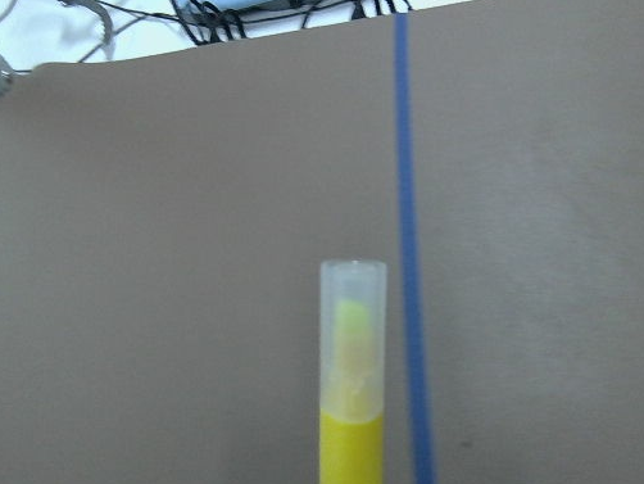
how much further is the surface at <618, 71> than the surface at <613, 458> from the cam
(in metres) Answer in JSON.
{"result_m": 0.126}
